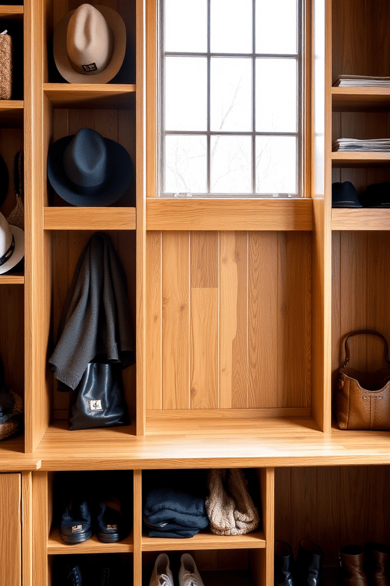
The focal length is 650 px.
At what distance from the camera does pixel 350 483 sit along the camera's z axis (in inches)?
103

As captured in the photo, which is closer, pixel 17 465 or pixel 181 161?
pixel 17 465

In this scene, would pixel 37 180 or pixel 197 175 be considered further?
pixel 197 175

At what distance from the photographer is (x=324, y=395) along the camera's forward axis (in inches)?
95.2

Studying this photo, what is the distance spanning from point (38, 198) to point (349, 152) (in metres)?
1.13

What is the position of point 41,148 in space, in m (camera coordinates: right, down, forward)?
(-0.54, -0.51, 2.28)

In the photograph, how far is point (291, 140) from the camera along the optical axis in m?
2.63

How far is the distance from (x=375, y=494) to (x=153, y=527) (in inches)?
38.3

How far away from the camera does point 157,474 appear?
2.44m

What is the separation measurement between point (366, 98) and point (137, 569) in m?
1.88

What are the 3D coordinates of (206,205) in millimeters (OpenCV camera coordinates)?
(45, -338, 2488)

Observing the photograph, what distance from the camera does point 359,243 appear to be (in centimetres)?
262

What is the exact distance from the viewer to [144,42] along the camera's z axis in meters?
2.33

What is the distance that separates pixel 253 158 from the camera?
2623 mm

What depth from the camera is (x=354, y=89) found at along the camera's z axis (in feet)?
7.76

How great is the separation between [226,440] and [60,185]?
3.63 ft

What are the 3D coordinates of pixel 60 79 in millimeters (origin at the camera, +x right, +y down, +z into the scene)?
(-522, -829, 2518)

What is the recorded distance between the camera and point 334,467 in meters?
2.62

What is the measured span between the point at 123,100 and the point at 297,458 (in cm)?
144

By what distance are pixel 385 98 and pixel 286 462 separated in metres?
1.38
